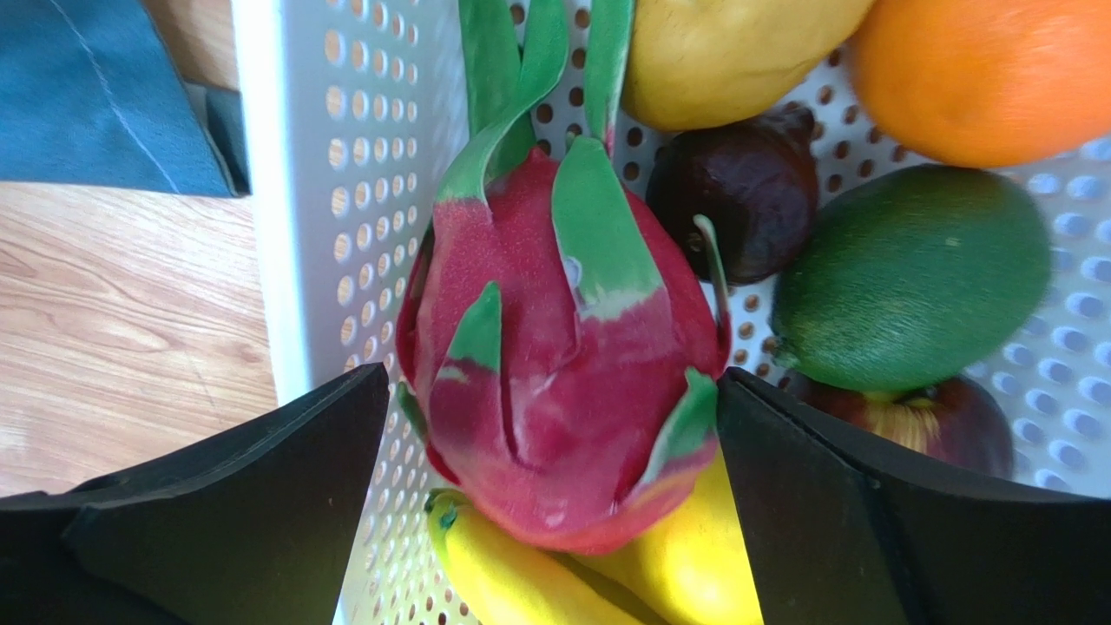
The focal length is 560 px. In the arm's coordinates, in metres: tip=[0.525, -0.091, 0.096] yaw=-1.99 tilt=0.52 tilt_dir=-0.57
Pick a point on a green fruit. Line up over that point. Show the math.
Green fruit: at (912, 285)
Where the gripper would land: (546, 374)
Gap right in the picture: about 0.103 m
Gap up in the picture: about 0.020 m
Picture right, in the arm's axes = (cos(yaw), sin(yaw)) = (cos(-1.99), sin(-1.99)) = (-0.407, -0.913)
Picture up, in the arm's axes = (-sin(yaw), cos(yaw)) = (0.913, -0.407)
Move = gap right * picture right + gap up * picture up = 0.103 * (-0.407, -0.913) + 0.020 * (0.913, -0.407) = (-0.024, -0.102) m
Target = tip + move = (0.525, -0.091) + (-0.024, -0.102) = (0.501, -0.193) m
Distance to move = sqrt((-0.024)^2 + (-0.102)^2) = 0.105 m
Lined up before moving (within 0.02 m)? 0.105 >= 0.02, so no
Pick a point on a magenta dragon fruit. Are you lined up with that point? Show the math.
Magenta dragon fruit: at (565, 339)
Where the gripper would land: (546, 374)
Gap right in the picture: about 0.004 m
Gap up in the picture: about 0.019 m
Picture right, in the arm's axes = (cos(yaw), sin(yaw)) = (cos(-1.99), sin(-1.99)) = (-0.407, -0.913)
Picture up, in the arm's axes = (-sin(yaw), cos(yaw)) = (0.913, -0.407)
Move = gap right * picture right + gap up * picture up = 0.004 * (-0.407, -0.913) + 0.019 * (0.913, -0.407) = (0.016, -0.011) m
Target = tip + move = (0.525, -0.091) + (0.016, -0.011) = (0.541, -0.102) m
Distance to move = sqrt(0.016^2 + (-0.011)^2) = 0.019 m
Lined up (within 0.02 m)? 0.019 < 0.02, so yes
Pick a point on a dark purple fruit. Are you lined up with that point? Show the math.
Dark purple fruit: at (734, 174)
Where the gripper would land: (546, 374)
Gap right in the picture: about 0.055 m
Gap up in the picture: about 0.049 m
Picture right, in the arm's axes = (cos(yaw), sin(yaw)) = (cos(-1.99), sin(-1.99)) = (-0.407, -0.913)
Picture up, in the arm's axes = (-sin(yaw), cos(yaw)) = (0.913, -0.407)
Move = gap right * picture right + gap up * picture up = 0.055 * (-0.407, -0.913) + 0.049 * (0.913, -0.407) = (0.022, -0.070) m
Target = tip + move = (0.525, -0.091) + (0.022, -0.070) = (0.547, -0.161) m
Distance to move = sqrt(0.022^2 + (-0.070)^2) = 0.073 m
Lined up (within 0.02 m)? 0.073 >= 0.02, so no
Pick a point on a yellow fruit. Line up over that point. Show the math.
Yellow fruit: at (723, 53)
Where the gripper would land: (546, 374)
Gap right in the picture: about 0.046 m
Gap up in the picture: about 0.079 m
Picture right, in the arm's axes = (cos(yaw), sin(yaw)) = (cos(-1.99), sin(-1.99)) = (-0.407, -0.913)
Picture up, in the arm's axes = (-sin(yaw), cos(yaw)) = (0.913, -0.407)
Move = gap right * picture right + gap up * picture up = 0.046 * (-0.407, -0.913) + 0.079 * (0.913, -0.407) = (0.053, -0.074) m
Target = tip + move = (0.525, -0.091) + (0.053, -0.074) = (0.578, -0.165) m
Distance to move = sqrt(0.053^2 + (-0.074)^2) = 0.091 m
Lined up before moving (within 0.02 m)? 0.091 >= 0.02, so no
